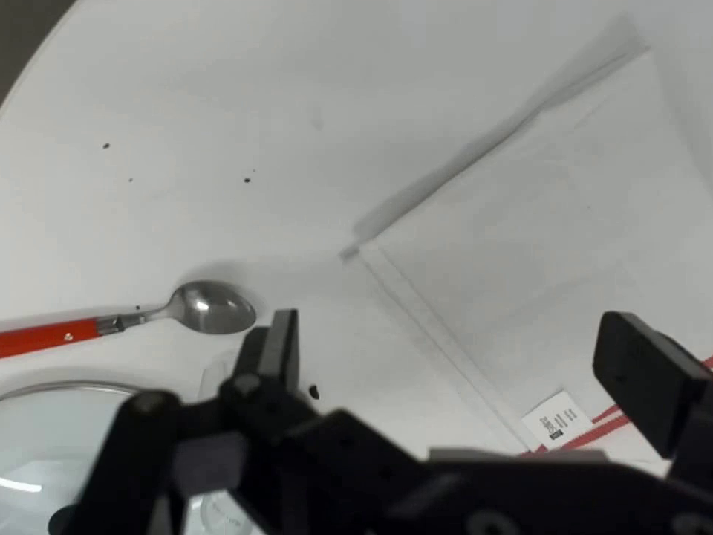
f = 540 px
Can you tell me which is farther away, the surface at column 653, row 276 or the surface at column 377, row 120? Answer: surface at column 653, row 276
What's the distance from my viewpoint to the cloth at column 580, row 224? (in cm) Leave out the unit. Answer: 36.1
does the surface at column 18, row 441 exceed 90 cm in distance from the camera
(Y/N) Answer: N.
distance camera the surface at column 605, row 138
(in cm) Leave out the unit. Answer: 33.3
Camera distance of the surface at column 327, row 322? (in cm) Leave out the unit. Answer: 38.5
Can you tell me which is farther away, the surface at column 324, row 234 or the surface at column 554, row 382? Answer: surface at column 554, row 382
